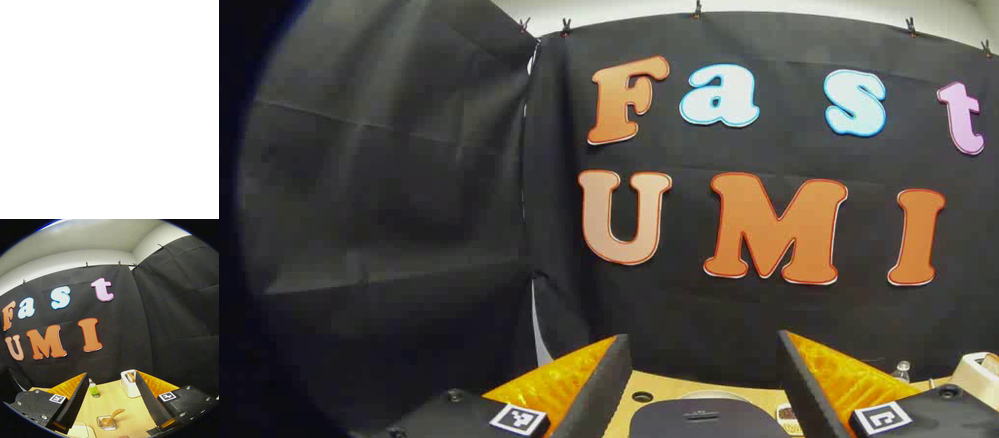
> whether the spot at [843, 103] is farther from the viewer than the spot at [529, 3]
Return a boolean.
False
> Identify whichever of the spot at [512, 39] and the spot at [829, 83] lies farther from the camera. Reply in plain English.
The spot at [512, 39] is more distant.
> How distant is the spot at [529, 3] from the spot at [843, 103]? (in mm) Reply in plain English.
That's roughly 1437 mm.
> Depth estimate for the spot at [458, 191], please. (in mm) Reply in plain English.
Roughly 855 mm.
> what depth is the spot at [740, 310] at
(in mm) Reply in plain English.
I'd estimate 766 mm.
